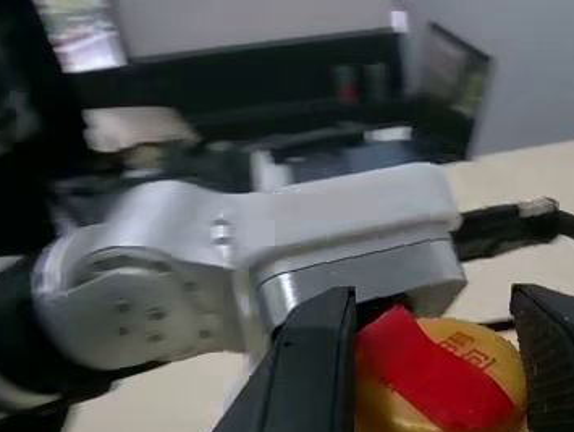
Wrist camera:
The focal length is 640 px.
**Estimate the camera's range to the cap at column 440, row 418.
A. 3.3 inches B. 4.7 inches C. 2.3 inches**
A

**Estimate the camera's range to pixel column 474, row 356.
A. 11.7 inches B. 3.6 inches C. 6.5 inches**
B

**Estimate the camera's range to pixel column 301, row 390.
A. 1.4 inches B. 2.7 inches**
B

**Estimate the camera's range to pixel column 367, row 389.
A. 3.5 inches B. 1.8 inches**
A

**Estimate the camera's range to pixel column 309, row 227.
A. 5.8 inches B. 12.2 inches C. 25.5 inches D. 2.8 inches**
A

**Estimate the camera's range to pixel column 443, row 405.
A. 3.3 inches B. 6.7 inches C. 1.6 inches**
A

